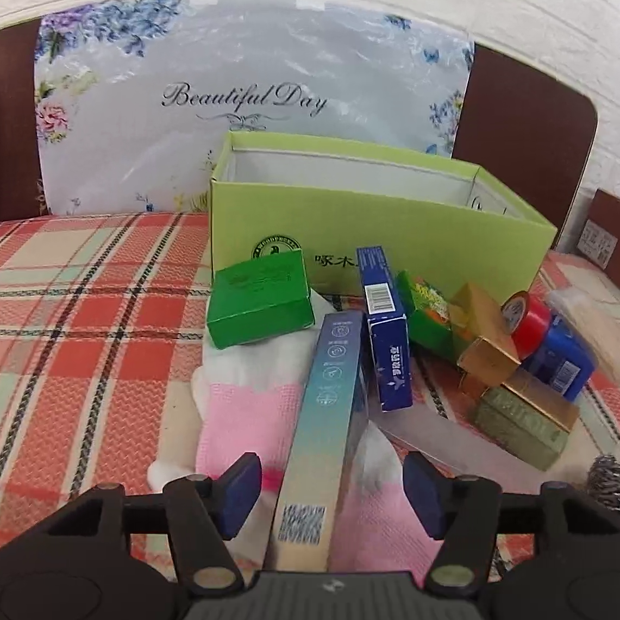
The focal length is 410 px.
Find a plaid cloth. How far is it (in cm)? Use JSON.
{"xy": [53, 338], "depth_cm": 23.0}
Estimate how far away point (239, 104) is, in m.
0.350
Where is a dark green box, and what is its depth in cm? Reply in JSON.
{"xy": [261, 299], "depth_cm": 22.2}
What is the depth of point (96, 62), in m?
0.278
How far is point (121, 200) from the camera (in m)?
0.395
